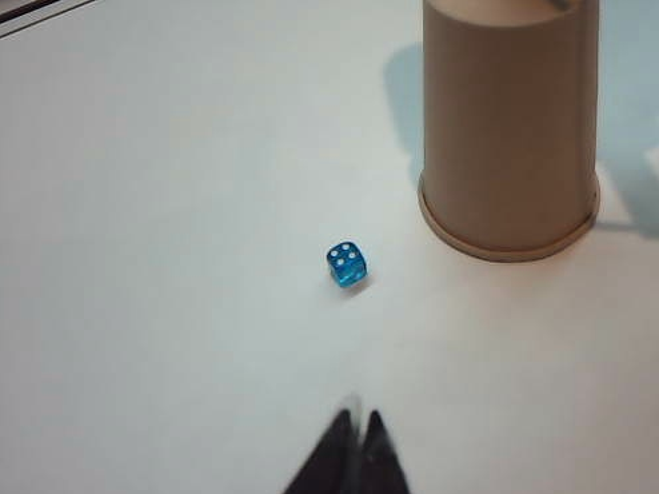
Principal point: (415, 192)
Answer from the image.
**Question:** Please state where the blue die is relative to the camera as three numbers (x, y, z) in cm, using axes x right, y down, z forward.
**Answer:** (-2.5, 2.5, 21.8)

**Question:** If the gripper's fingertips are the origin and the axes are the camera's (x right, y down, z forward), what are the tan paper cup's coordinates in cm?
**Answer:** (4.1, -3.7, 11.2)

